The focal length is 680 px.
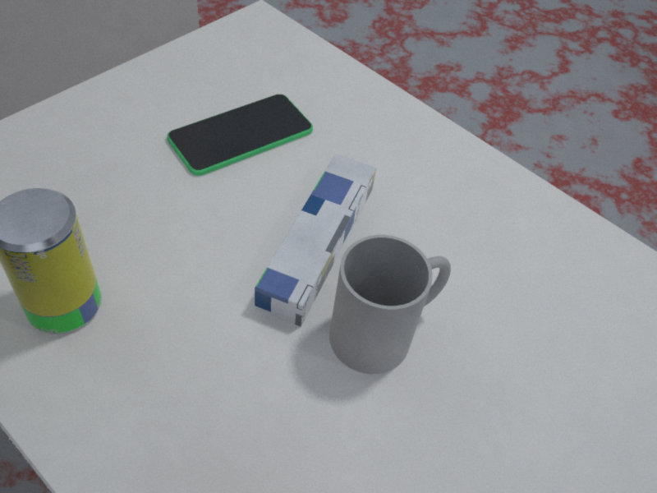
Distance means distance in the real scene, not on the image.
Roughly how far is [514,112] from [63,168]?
145.3 centimetres

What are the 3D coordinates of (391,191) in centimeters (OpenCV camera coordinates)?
(6.9, -6.0, 73.8)

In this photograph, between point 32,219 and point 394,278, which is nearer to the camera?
point 32,219

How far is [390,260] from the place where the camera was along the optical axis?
1.911 feet

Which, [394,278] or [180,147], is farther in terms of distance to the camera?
[180,147]

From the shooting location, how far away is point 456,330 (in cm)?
63.1

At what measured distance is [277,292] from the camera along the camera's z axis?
59.9 cm

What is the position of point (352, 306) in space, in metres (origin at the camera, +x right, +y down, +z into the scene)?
(0.019, 0.048, 0.532)

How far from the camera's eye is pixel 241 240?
0.678 meters

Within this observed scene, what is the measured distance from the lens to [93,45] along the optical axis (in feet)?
3.257

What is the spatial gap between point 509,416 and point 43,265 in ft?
1.317

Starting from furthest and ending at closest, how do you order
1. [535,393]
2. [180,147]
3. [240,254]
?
[180,147] → [240,254] → [535,393]

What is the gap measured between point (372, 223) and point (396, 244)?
144 millimetres

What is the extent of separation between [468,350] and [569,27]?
188.9 cm

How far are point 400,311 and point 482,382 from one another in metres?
0.134

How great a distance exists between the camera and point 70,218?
1.712 feet

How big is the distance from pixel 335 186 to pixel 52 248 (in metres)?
0.286

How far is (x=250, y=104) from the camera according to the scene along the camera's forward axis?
0.797 m

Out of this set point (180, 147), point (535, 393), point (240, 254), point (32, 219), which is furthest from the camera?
point (180, 147)

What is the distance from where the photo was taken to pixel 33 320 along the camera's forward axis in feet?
1.906

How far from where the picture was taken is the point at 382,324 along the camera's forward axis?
20.98 inches

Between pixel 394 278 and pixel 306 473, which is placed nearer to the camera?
pixel 306 473

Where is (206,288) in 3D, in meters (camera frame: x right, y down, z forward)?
(-0.115, 0.040, 0.637)
